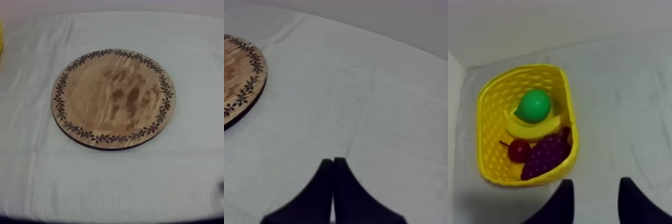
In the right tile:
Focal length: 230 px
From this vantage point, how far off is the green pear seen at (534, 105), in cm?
46.1
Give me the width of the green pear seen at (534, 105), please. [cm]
6.5
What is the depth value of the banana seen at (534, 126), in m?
0.464
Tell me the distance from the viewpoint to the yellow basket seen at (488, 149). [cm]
41.0
